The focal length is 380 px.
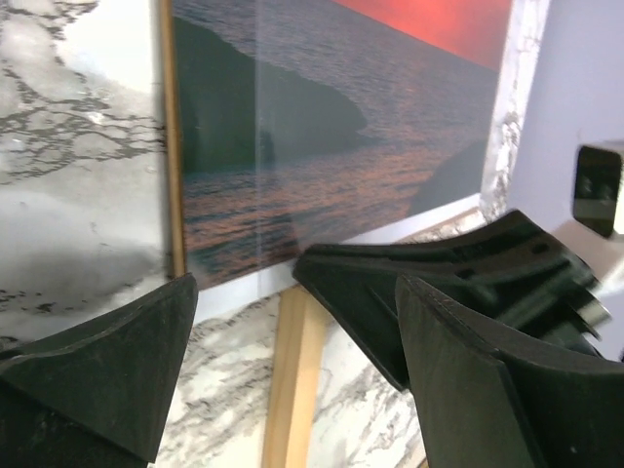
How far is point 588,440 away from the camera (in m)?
0.05

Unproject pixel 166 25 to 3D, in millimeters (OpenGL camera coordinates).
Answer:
(-54, 78, -139)

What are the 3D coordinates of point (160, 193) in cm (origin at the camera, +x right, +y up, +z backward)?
(-6.2, 1.8, -15.3)

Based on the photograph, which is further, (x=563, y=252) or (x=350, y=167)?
(x=350, y=167)

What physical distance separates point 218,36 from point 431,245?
143mm

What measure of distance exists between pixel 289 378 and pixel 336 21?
0.20m

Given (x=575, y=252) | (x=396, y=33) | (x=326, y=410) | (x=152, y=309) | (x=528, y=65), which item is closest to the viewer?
(x=152, y=309)

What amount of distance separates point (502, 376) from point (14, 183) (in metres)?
0.14

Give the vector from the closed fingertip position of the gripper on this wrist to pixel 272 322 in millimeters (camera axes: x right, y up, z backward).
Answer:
(-18, -30, -74)

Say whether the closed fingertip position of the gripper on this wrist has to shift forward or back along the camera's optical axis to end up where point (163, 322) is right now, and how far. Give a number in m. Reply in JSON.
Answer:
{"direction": "back", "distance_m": 0.034}

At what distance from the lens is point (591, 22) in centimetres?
53.3

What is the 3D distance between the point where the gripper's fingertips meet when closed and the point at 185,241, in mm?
53

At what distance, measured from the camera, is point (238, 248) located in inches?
7.36

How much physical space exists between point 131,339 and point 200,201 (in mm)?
82

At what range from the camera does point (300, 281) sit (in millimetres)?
196

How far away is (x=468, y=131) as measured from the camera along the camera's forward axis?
0.39 metres

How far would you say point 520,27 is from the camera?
0.46 metres

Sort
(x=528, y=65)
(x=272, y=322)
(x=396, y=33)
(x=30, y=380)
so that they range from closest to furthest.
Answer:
(x=30, y=380)
(x=272, y=322)
(x=396, y=33)
(x=528, y=65)

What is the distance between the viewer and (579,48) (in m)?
0.54

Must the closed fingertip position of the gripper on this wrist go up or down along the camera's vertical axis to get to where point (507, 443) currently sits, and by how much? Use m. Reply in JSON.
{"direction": "down", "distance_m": 0.019}

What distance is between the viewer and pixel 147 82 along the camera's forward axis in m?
0.14

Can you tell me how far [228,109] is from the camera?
166 mm

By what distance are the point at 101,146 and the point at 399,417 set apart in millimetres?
407

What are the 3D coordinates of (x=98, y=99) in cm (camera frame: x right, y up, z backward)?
(-7.3, 4.7, -12.9)

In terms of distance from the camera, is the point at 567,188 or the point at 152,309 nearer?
the point at 152,309

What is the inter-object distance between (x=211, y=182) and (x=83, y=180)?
1.98 inches

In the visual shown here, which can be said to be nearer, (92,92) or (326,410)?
(92,92)
